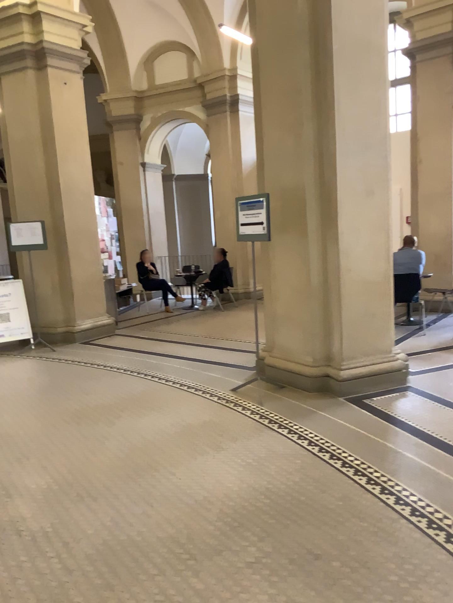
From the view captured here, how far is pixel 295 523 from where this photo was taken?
258cm

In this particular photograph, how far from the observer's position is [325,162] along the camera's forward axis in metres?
4.33

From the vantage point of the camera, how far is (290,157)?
445cm

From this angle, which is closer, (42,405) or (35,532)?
(35,532)

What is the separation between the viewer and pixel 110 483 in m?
3.12

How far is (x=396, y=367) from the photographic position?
181 inches

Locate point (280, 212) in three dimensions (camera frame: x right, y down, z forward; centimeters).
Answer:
(48, -79, 450)

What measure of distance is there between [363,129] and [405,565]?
338cm

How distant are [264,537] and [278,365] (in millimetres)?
2413

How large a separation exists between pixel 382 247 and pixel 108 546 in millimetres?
3348

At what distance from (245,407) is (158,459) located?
1085 millimetres

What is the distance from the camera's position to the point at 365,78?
423 centimetres

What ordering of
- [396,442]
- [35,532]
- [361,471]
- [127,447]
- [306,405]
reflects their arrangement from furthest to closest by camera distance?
[306,405] → [127,447] → [396,442] → [361,471] → [35,532]

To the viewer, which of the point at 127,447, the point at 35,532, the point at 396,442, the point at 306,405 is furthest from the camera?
the point at 306,405

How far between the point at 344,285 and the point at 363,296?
0.82 feet

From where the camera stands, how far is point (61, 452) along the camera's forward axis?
3.62m

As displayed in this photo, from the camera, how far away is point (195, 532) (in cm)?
255

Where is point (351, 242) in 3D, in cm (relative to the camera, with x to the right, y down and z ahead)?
(109, -50, 438)

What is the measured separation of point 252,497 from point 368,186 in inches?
112

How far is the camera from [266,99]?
4.61 m

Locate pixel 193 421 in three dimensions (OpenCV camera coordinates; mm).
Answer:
(-273, 983, 4031)

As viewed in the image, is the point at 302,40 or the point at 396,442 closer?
the point at 396,442
